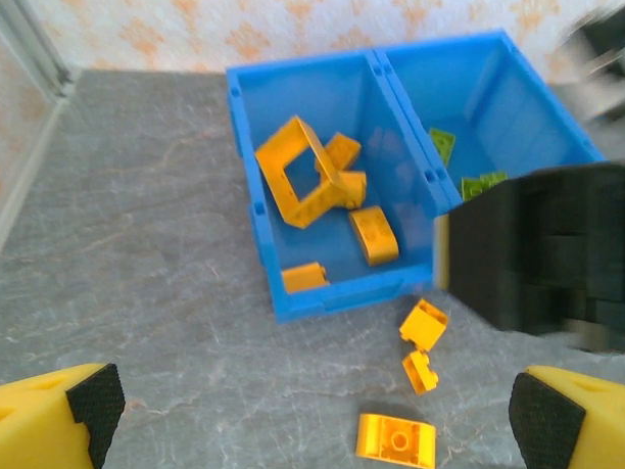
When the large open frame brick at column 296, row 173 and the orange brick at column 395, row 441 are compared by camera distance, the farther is the large open frame brick.
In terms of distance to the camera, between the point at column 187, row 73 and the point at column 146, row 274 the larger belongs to the point at column 187, row 73.
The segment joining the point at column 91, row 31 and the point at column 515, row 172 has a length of 56.6 centimeters.
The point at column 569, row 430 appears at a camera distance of 7.4 centimeters.
